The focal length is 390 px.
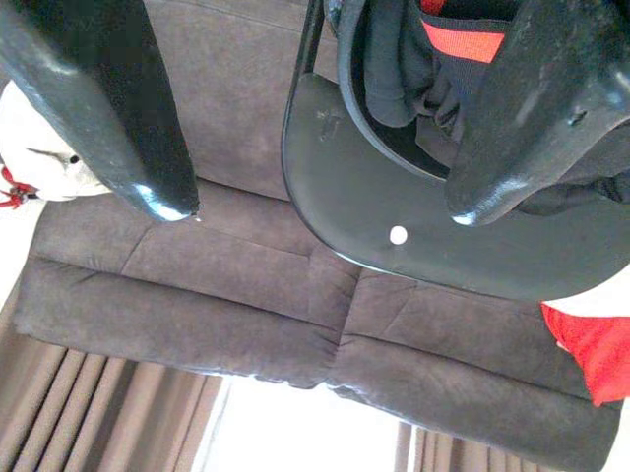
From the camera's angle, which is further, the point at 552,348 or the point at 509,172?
the point at 552,348

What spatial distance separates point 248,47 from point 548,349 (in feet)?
3.50

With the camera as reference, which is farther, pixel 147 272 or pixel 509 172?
pixel 147 272

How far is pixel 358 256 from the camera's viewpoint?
1.543ft

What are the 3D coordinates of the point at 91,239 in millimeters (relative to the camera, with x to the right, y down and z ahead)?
(-584, -3, 1029)

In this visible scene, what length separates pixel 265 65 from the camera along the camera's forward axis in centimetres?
65.6

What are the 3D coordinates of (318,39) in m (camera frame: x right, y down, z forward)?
(0.003, -0.206, 0.406)

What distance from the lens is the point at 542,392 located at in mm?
1116

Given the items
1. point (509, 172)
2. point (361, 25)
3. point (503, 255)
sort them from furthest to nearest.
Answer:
point (503, 255), point (361, 25), point (509, 172)

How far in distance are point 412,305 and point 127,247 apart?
2.546 ft

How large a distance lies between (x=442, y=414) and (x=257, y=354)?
1.800ft

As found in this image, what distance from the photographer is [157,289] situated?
107.4 cm

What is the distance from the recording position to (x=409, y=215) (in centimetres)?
44.5

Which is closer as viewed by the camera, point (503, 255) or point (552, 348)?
point (503, 255)

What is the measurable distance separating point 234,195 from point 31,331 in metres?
0.67

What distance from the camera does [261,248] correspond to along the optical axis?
1.04 m

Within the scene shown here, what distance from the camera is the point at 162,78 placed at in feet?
0.25

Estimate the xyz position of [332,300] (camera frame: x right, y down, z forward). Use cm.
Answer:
(4.5, 16.3, 109.3)

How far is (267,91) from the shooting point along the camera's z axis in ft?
2.26

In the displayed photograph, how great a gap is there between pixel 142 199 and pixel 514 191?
0.247 feet

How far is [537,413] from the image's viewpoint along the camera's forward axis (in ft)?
3.65

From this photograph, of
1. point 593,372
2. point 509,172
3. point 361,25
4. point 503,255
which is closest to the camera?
point 509,172

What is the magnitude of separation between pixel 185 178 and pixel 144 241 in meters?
1.03
